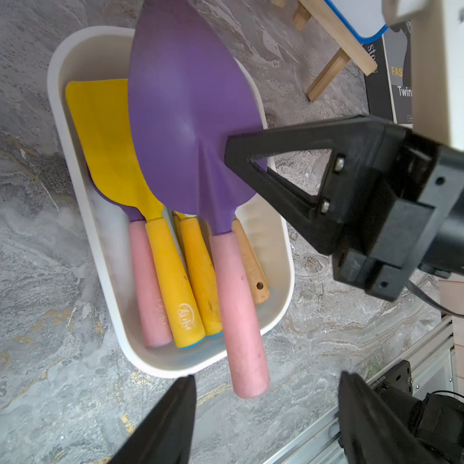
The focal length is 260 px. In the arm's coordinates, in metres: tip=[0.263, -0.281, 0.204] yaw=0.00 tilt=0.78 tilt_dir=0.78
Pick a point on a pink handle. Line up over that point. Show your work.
Pink handle: at (244, 345)
Spot straight below the gripper: (168, 313)
Offset right in the picture ≈ 0.022 m
Offset up in the picture ≈ -0.006 m
Picture right, in the arm's axes = (cos(yaw), sin(yaw)) = (cos(0.00), sin(0.00)) = (1.000, 0.000)
Picture up, in the arm's axes = (-sin(yaw), cos(yaw)) = (0.000, 1.000)
Move = offset right × picture right + offset up × picture up = 0.022 × (1.000, 0.000) + (-0.006) × (0.000, 1.000) = (0.022, -0.006) m
Goal = tip + move = (0.263, -0.281) + (0.022, -0.006) = (0.285, -0.287) m
Length of the move = √(0.022² + (-0.006)²) = 0.023 m
Lined up before moving (within 0.02 m)? 0.023 ≥ 0.02, so no
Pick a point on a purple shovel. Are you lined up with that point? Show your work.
Purple shovel: at (193, 103)
Spot straight below the gripper: (168, 313)
Offset right in the picture ≈ -0.014 m (as if seen from straight overhead; perspective puts the point's pixel right of the landing spot)
Offset up in the picture ≈ 0.114 m
Picture right, in the arm's axes = (cos(yaw), sin(yaw)) = (cos(0.00), sin(0.00)) = (1.000, 0.000)
Picture up, in the arm's axes = (-sin(yaw), cos(yaw)) = (0.000, 1.000)
Move = offset right × picture right + offset up × picture up = -0.014 × (1.000, 0.000) + 0.114 × (0.000, 1.000) = (-0.014, 0.114) m
Goal = tip + move = (0.263, -0.281) + (-0.014, 0.114) = (0.249, -0.167) m
Length of the move = √((-0.014)² + 0.114²) = 0.115 m
Lined up (within 0.02 m)? 0.115 ≥ 0.02, so no
